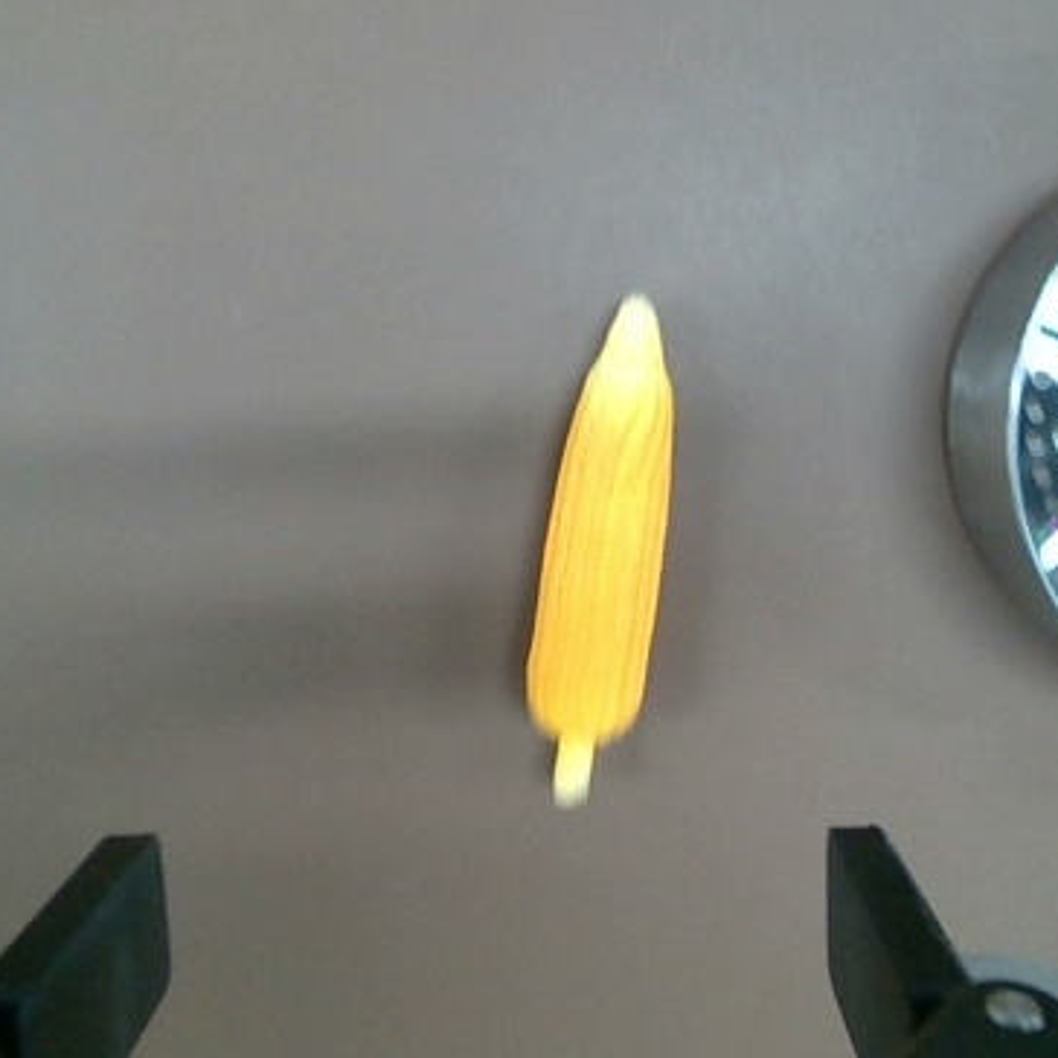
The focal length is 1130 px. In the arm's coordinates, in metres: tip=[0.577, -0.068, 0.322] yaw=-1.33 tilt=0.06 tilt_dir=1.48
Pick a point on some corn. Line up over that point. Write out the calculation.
Corn: at (603, 562)
Spot straight below the gripper: (578, 518)
Gap right in the picture ≈ 0.010 m
Gap up in the picture ≈ -0.017 m
Picture right, in the arm's axes = (cos(yaw), sin(yaw)) = (cos(-1.33), sin(-1.33)) = (0.238, -0.971)
Picture up, in the arm's axes = (-sin(yaw), cos(yaw)) = (0.971, 0.238)
Move = gap right × picture right + gap up × picture up = 0.010 × (0.238, -0.971) + (-0.017) × (0.971, 0.238) = (-0.014, -0.014) m
Goal = tip + move = (0.577, -0.068) + (-0.014, -0.014) = (0.563, -0.082) m
Distance to move = √((-0.014)² + (-0.014)²) = 0.01980 m
Lined up before the move (within 0.02 m)? 0.01980 < 0.02, so yes
